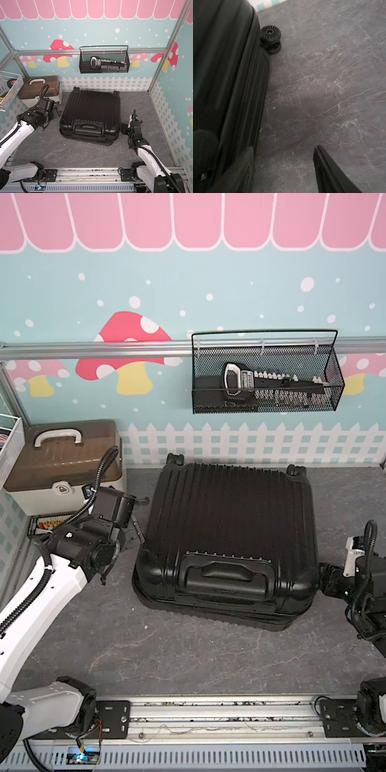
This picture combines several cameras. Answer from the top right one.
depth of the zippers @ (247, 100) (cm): 16.3
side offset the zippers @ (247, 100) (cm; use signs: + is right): -5.7
